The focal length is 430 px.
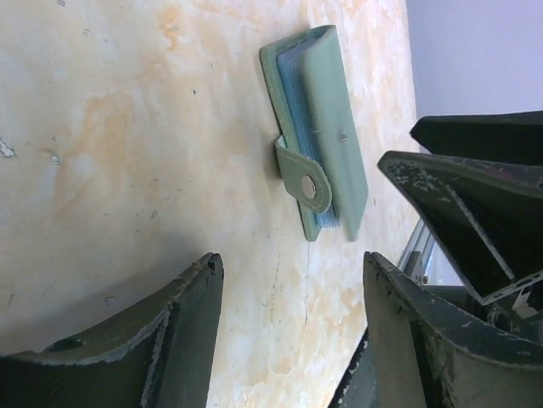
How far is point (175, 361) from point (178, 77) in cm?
9.4

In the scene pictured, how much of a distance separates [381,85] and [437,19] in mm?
282

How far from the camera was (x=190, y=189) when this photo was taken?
15.0cm

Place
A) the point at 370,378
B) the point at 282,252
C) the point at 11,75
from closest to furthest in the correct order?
the point at 11,75 → the point at 282,252 → the point at 370,378

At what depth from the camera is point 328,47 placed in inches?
8.53

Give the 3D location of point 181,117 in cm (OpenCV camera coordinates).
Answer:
(-3.0, -2.9, 14.7)

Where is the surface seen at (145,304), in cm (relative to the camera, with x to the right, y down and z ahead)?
(-2.8, 2.2, 9.7)

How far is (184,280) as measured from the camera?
113mm

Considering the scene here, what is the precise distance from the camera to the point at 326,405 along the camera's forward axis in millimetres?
252

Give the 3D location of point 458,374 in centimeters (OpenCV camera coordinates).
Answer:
(2.8, 2.5, 6.2)

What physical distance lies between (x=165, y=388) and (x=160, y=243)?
0.192 ft

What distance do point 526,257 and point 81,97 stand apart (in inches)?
6.75

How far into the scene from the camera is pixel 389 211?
420 mm

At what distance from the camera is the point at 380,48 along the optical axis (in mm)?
411

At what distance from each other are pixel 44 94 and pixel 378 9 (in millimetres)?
383

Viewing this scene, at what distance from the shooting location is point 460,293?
0.404m

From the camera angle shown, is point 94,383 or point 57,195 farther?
point 57,195

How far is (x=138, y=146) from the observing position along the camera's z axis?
0.423 feet

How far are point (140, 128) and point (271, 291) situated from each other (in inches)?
3.96

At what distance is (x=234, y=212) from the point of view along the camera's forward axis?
0.568 feet

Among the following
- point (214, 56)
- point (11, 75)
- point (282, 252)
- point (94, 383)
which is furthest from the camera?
point (282, 252)

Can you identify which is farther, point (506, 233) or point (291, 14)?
point (291, 14)
